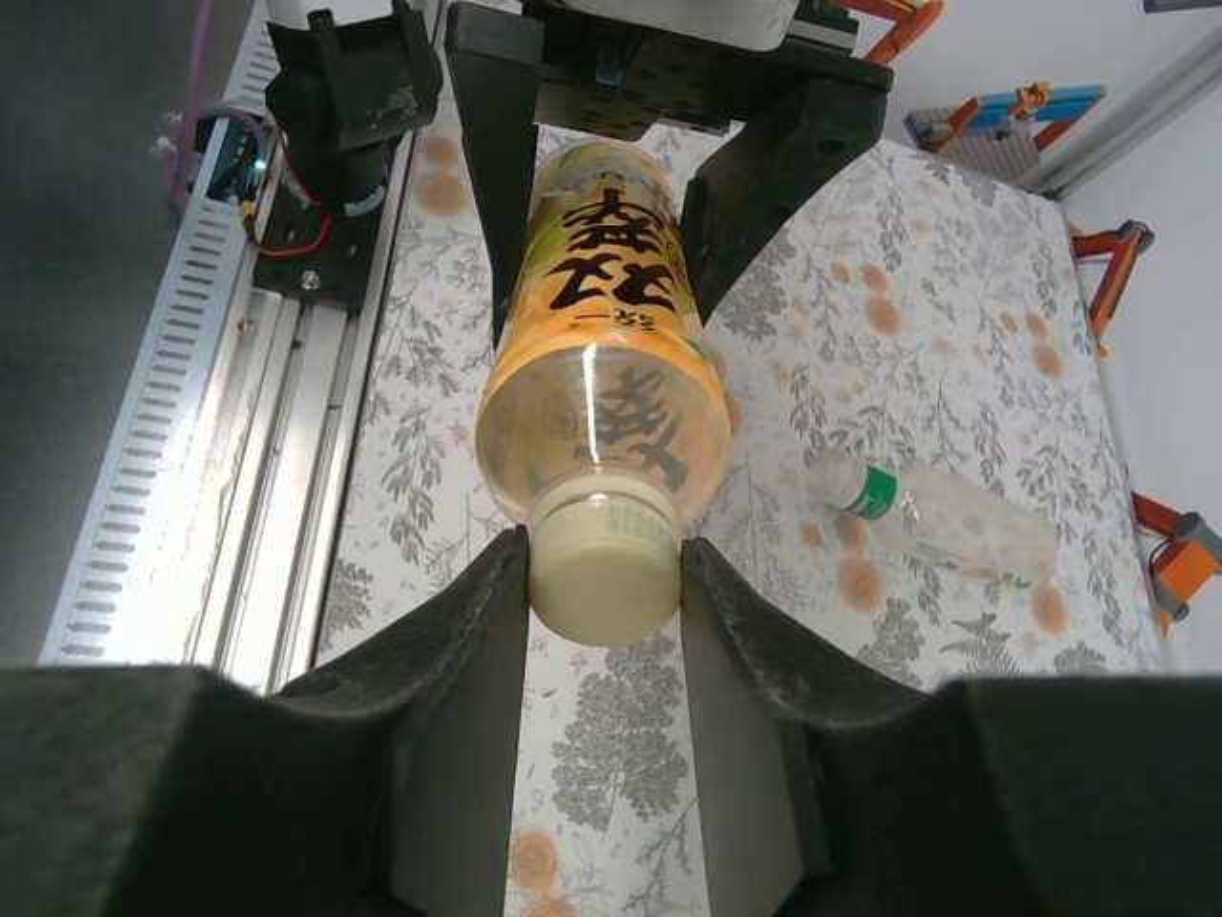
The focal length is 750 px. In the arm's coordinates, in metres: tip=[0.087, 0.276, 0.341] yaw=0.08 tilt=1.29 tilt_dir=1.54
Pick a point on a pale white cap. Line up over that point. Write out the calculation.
Pale white cap: pixel (606, 570)
Spot straight below the gripper: (606, 552)
Error right in the picture ≈ -0.004 m
Error up in the picture ≈ -0.007 m
Picture right, in the arm's axes = (cos(yaw), sin(yaw)) = (cos(0.08), sin(0.08)) = (0.997, 0.080)
Picture up, in the arm's axes = (-sin(yaw), cos(yaw)) = (-0.080, 0.997)
Move = error right × picture right + error up × picture up = -0.004 × (0.997, 0.080) + (-0.007) × (-0.080, 0.997) = (-0.003, -0.007) m
Goal = tip + move = (0.087, 0.276) + (-0.003, -0.007) = (0.084, 0.269) m
Distance to move = √((-0.003)² + (-0.007)²) = 0.008 m
Lined up before moving (within 0.02 m)? 0.008 < 0.02, so yes
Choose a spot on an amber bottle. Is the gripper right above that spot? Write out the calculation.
Amber bottle: pixel (608, 365)
Spot straight below the gripper: (606, 552)
Error right in the picture ≈ -0.002 m
Error up in the picture ≈ 0.037 m
Picture right, in the arm's axes = (cos(yaw), sin(yaw)) = (cos(0.08), sin(0.08)) = (0.997, 0.080)
Picture up, in the arm's axes = (-sin(yaw), cos(yaw)) = (-0.080, 0.997)
Move = error right × picture right + error up × picture up = -0.002 × (0.997, 0.080) + 0.037 × (-0.080, 0.997) = (-0.005, 0.037) m
Goal = tip + move = (0.087, 0.276) + (-0.005, 0.037) = (0.082, 0.313) m
Distance to move = √((-0.005)² + 0.037²) = 0.037 m
Lined up (within 0.02 m)? 0.037 ≥ 0.02, so no
